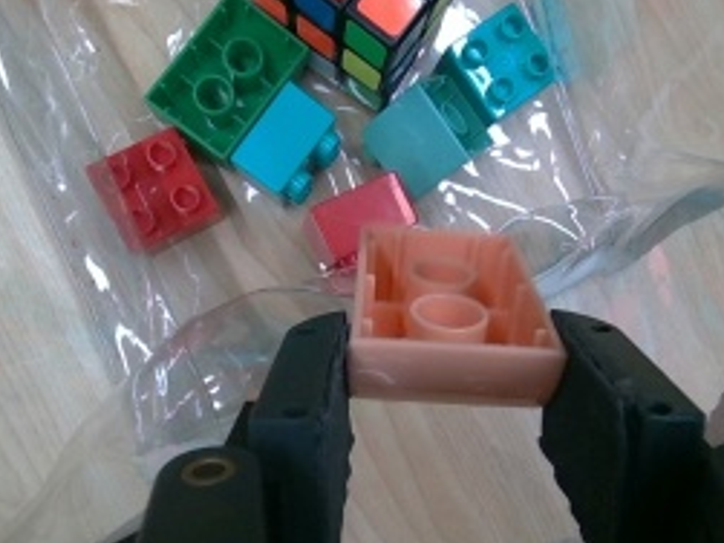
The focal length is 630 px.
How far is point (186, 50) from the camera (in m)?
0.20
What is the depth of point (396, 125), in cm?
21.5
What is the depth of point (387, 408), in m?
0.24
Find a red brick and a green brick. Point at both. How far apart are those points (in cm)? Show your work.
Red brick: at (154, 189), depth ~ 20.6 cm
Green brick: at (229, 76), depth ~ 21.1 cm
Difference in the image plane ~ 4.5 cm
Depth difference = 21.1 - 20.6 = 0.5 cm
Distance = sqrt(difference in the image plane**2 + depth difference**2) = sqrt(4.5**2 + 0.5**2) = 4.5 cm
